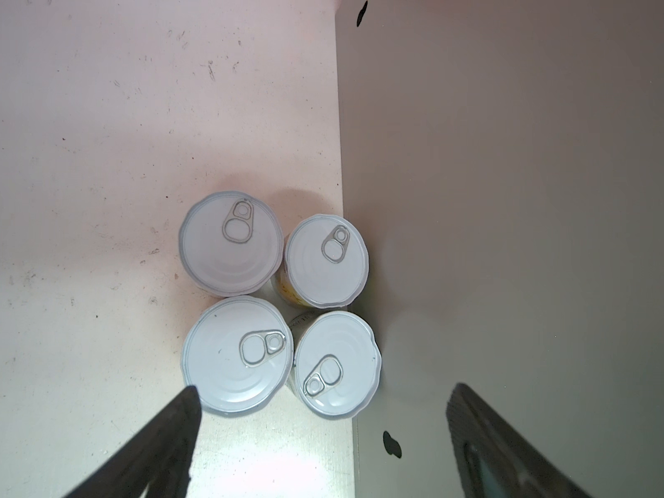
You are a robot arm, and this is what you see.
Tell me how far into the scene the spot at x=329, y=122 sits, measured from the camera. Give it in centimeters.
33.5 centimeters.
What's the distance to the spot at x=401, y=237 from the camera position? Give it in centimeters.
22.2 centimeters.
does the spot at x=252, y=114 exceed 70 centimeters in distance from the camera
No.
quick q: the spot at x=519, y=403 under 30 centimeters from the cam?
Yes.
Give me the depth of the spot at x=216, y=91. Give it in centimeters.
28.5 centimeters.
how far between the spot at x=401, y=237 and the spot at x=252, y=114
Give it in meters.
0.203 meters.
